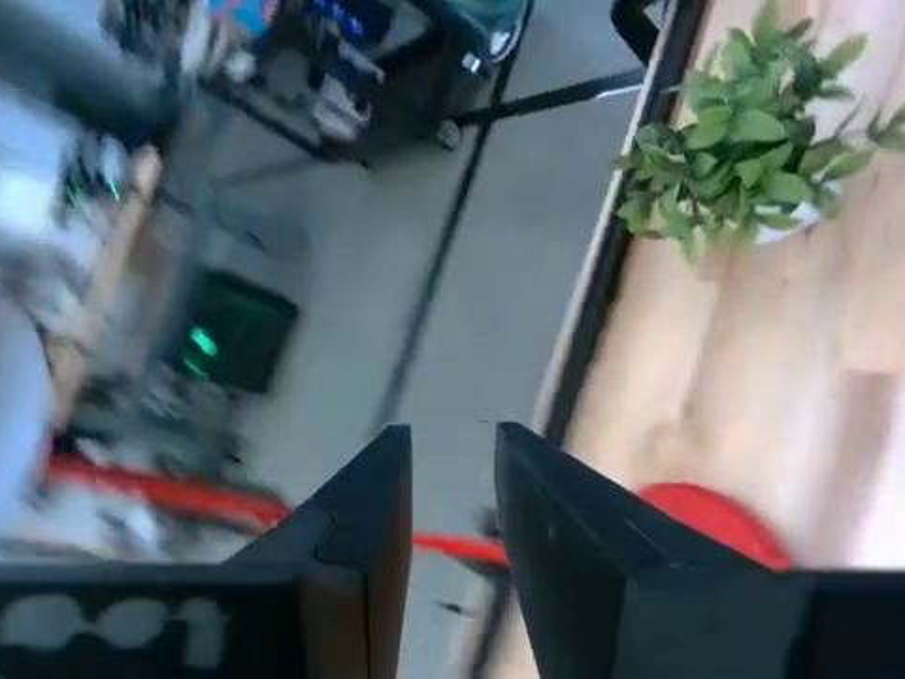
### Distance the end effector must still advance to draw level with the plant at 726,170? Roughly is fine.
29 cm

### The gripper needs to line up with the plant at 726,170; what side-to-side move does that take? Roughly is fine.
Right: 19 cm

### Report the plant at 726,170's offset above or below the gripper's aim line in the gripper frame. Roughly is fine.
Up: 3 cm

